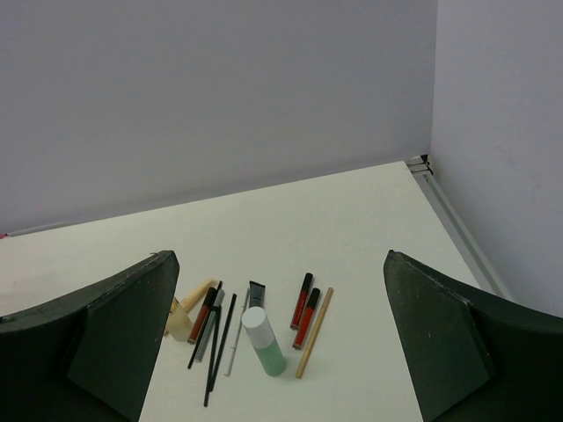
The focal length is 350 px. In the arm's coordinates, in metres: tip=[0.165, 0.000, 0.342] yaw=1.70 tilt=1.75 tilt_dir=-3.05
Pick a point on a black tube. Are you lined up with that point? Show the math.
Black tube: at (256, 294)
Spot straight below the gripper: below the picture
Offset right in the picture ~ -0.118 m
Offset up in the picture ~ 0.256 m
Picture right, in the arm's axes = (cos(yaw), sin(yaw)) = (cos(1.70), sin(1.70)) = (-0.129, 0.992)
Picture up, in the arm's axes = (-sin(yaw), cos(yaw)) = (-0.992, -0.129)
Move = offset right * picture right + offset up * picture up = -0.118 * (-0.129, 0.992) + 0.256 * (-0.992, -0.129) = (-0.239, -0.150) m
Goal = tip + move = (0.165, 0.000) + (-0.239, -0.150) = (-0.074, -0.150) m
Distance to move = sqrt((-0.239)**2 + (-0.150)**2) = 0.282 m
Lined up (within 0.02 m)? 0.282 >= 0.02, so no
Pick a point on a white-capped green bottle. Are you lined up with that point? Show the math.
White-capped green bottle: at (263, 343)
Spot straight below the gripper: below the picture
Offset right in the picture ~ -0.082 m
Offset up in the picture ~ 0.124 m
Picture right, in the arm's axes = (cos(yaw), sin(yaw)) = (cos(1.70), sin(1.70)) = (-0.129, 0.992)
Picture up, in the arm's axes = (-sin(yaw), cos(yaw)) = (-0.992, -0.129)
Move = offset right * picture right + offset up * picture up = -0.082 * (-0.129, 0.992) + 0.124 * (-0.992, -0.129) = (-0.112, -0.097) m
Goal = tip + move = (0.165, 0.000) + (-0.112, -0.097) = (0.053, -0.097) m
Distance to move = sqrt((-0.112)**2 + (-0.097)**2) = 0.148 m
Lined up (within 0.02 m)? 0.148 >= 0.02, so no
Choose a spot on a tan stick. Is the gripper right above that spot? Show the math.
Tan stick: at (315, 332)
Spot straight below the gripper: below the picture
Offset right in the picture ~ -0.027 m
Offset up in the picture ~ 0.176 m
Picture right, in the arm's axes = (cos(yaw), sin(yaw)) = (cos(1.70), sin(1.70)) = (-0.129, 0.992)
Picture up, in the arm's axes = (-sin(yaw), cos(yaw)) = (-0.992, -0.129)
Move = offset right * picture right + offset up * picture up = -0.027 * (-0.129, 0.992) + 0.176 * (-0.992, -0.129) = (-0.171, -0.049) m
Goal = tip + move = (0.165, 0.000) + (-0.171, -0.049) = (-0.006, -0.049) m
Distance to move = sqrt((-0.171)**2 + (-0.049)**2) = 0.178 m
Lined up (within 0.02 m)? 0.178 >= 0.02, so no
